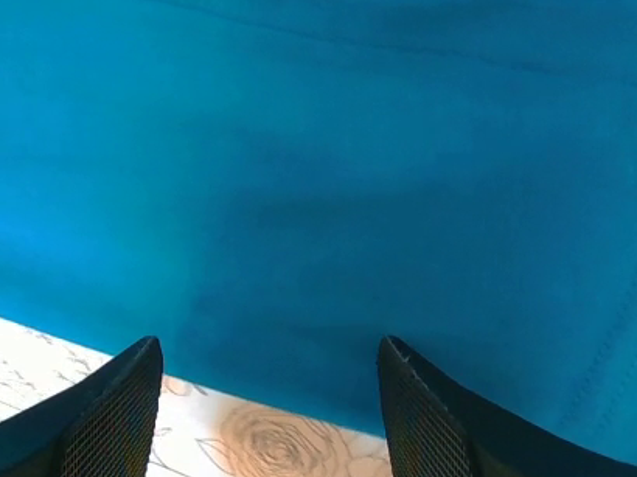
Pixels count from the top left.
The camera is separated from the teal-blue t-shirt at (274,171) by 140 millimetres.
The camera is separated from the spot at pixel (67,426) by 86 millimetres.
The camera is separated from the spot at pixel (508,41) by 116 millimetres.
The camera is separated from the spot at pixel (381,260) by 142 millimetres.
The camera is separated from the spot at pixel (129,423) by 112 millimetres.
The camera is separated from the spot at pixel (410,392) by 115 millimetres.
